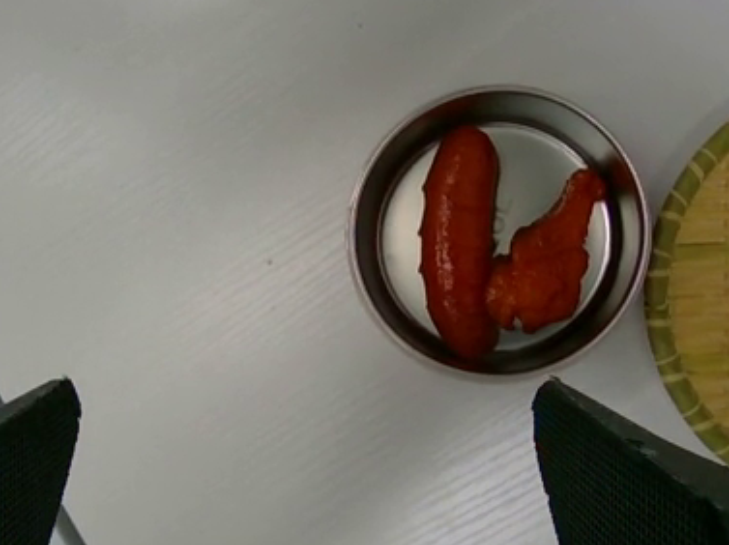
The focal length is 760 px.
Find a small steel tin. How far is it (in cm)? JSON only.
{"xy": [544, 138], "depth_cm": 31.7}
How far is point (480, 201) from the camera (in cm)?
30.5
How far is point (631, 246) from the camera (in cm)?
28.7
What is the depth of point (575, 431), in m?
0.129
